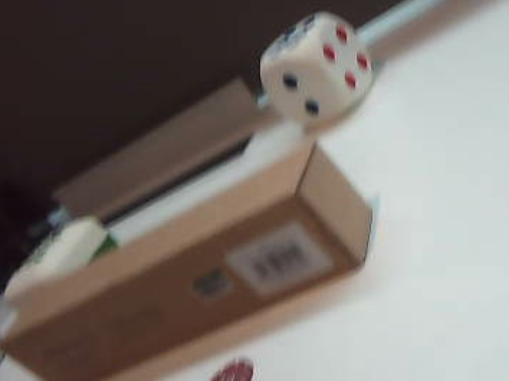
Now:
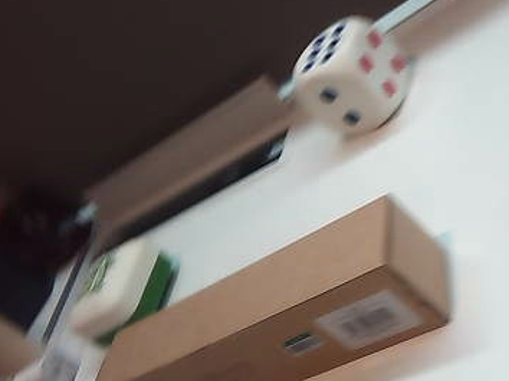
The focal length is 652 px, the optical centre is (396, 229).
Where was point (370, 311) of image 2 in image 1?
[280, 248]
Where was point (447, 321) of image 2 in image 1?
[358, 265]
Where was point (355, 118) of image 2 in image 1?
[316, 107]
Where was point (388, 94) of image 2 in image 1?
[350, 85]
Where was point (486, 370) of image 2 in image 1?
[386, 304]
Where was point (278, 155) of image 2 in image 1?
[242, 153]
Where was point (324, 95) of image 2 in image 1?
[287, 82]
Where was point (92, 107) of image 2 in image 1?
[73, 102]
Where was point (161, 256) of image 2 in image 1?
[109, 238]
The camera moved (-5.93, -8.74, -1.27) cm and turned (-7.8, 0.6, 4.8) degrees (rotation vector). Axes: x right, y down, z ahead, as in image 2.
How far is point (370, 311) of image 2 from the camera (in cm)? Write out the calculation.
In image 1: (280, 248)
Lens distortion: small
With the camera's turn undone = (280, 248) rotated by (7.8, -0.6, -4.8) degrees = (271, 169)
Disparity in y = 169 - 311 = -142 px
Pixels from centre = 169 - 229 = -60 px
Depth = (focal length × move down - pixels from centre × move ahead) / disparity = (652 × (-8.74) - (-60) × (-1.27)) / (-142) = (-5698.48 - 76.2) / (-142) = -5774.68 / (-142) = 40.7 cm
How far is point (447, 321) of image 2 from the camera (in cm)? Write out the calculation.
In image 1: (358, 265)
Lens distortion: small
With the camera's turn undone = (358, 265) rotated by (7.8, -0.6, -4.8) degrees = (351, 180)
Disparity in y = 180 - 321 = -141 px
Pixels from centre = 180 - 229 = -49 px
Depth = (focal length × move down - pixels from centre × move ahead) / disparity = (652 × (-8.74) - (-49) × (-1.27)) / (-141) = (-5698.48 - 62.23) / (-141) = -5760.71 / (-141) = 40.9 cm
